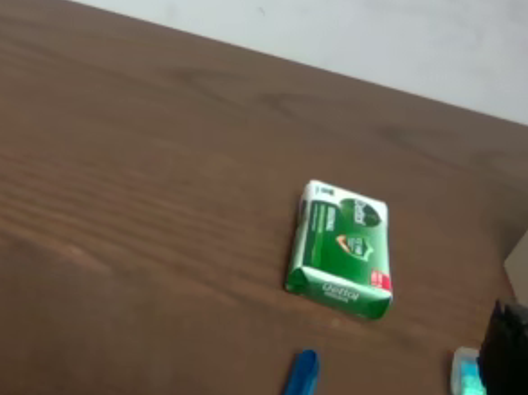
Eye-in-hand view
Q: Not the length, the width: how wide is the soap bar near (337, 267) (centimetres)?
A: Roughly 5.5 centimetres.
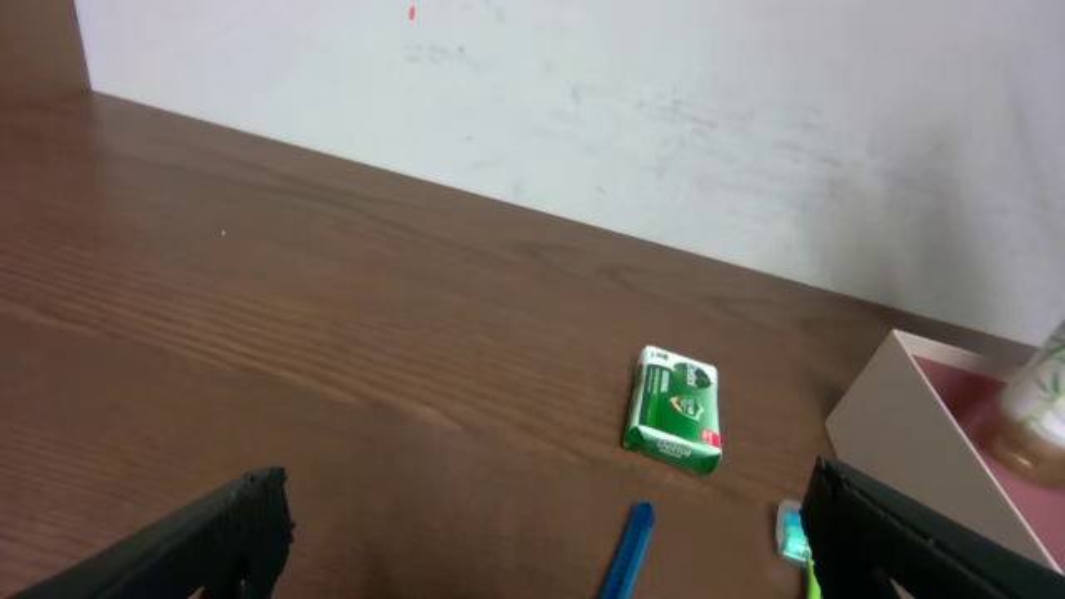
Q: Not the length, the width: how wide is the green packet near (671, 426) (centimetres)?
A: Roughly 5.5 centimetres.
